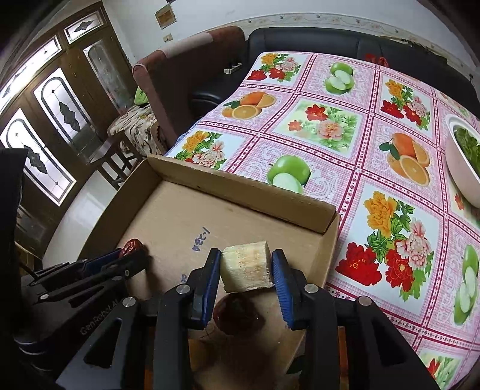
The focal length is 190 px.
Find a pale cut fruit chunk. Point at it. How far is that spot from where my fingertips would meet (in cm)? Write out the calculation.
Where the fingertips would meet: pixel (246, 257), depth ≈ 12.9 cm
Pale cut fruit chunk: pixel (245, 265), depth ≈ 10.9 cm
Ahead = object depth - fingertip depth = 10.9 - 12.9 = -2.0 cm
Right of the fingertips ≈ -0.1 cm
Down from the fingertips ≈ 0.0 cm
Total distance = √(ahead² + right² + down²) = √((-2.0)² + (-0.1)² + 0.0²) = 2.0 cm
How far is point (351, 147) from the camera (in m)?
0.179
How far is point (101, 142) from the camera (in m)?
2.093
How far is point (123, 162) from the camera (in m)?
1.655
